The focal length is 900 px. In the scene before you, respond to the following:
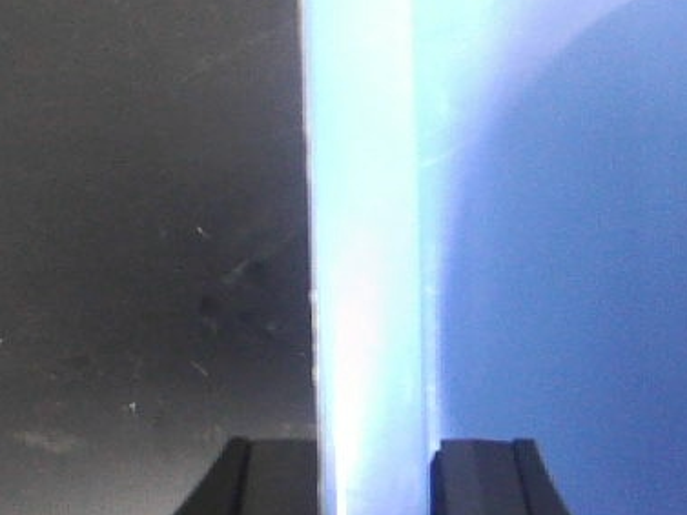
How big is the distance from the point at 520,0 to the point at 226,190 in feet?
0.48

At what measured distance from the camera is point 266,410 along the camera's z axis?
0.29 m

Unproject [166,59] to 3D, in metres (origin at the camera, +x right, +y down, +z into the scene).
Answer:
(-0.059, -0.066, 0.304)

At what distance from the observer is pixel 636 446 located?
17.9 centimetres

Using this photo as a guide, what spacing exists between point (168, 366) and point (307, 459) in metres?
0.20

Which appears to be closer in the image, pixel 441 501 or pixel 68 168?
pixel 441 501

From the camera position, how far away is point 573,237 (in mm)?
178

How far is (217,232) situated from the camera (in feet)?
0.98

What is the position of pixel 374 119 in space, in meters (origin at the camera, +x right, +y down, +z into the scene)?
(0.003, -0.015, 0.100)

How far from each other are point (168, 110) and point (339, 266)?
0.22m

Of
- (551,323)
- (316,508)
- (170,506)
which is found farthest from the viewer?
(170,506)

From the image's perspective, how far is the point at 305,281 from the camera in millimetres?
299

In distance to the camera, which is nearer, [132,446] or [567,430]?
[567,430]

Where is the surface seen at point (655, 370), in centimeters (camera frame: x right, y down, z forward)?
(6.3, 2.3, 17.8)

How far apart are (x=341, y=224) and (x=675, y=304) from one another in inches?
4.09

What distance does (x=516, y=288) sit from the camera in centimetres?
17.8

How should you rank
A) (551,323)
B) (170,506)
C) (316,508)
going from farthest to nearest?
1. (170,506)
2. (551,323)
3. (316,508)

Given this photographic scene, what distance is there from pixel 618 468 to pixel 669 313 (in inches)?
1.30

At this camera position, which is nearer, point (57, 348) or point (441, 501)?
point (441, 501)

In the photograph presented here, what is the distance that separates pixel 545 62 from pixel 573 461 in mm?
80

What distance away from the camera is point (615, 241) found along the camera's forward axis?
0.18 meters

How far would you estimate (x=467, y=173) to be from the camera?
7.03 inches

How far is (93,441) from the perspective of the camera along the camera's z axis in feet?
0.94
